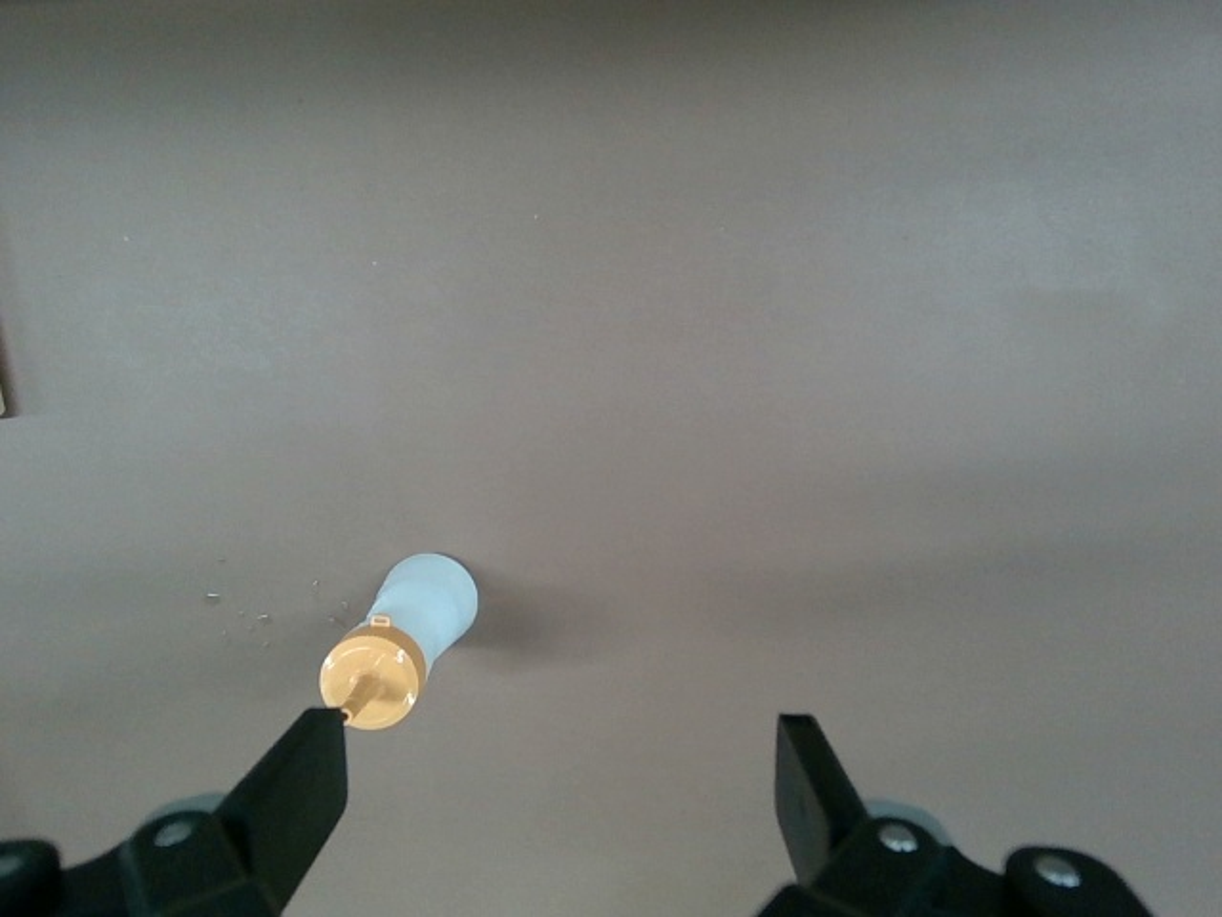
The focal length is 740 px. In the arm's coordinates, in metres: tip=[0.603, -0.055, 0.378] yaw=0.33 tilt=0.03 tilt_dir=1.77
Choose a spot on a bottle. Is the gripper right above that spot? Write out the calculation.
Bottle: pixel (375, 673)
Where the gripper would land: (594, 496)
Gap right in the image: about -0.114 m
Gap up in the image: about -0.070 m
Image right, in the arm's axes = (cos(yaw), sin(yaw)) = (cos(0.33), sin(0.33)) = (0.946, 0.324)
Image up, in the arm's axes = (-sin(yaw), cos(yaw)) = (-0.324, 0.946)
Move = gap right * image right + gap up * image up = -0.114 * (0.946, 0.324) + (-0.070) * (-0.324, 0.946) = (-0.085, -0.103) m
New position = tip + move = (0.603, -0.055) + (-0.085, -0.103) = (0.518, -0.158) m
Distance to move = sqrt((-0.085)^2 + (-0.103)^2) = 0.134 m
Lined up (within 0.02 m)? 0.134 >= 0.02, so no
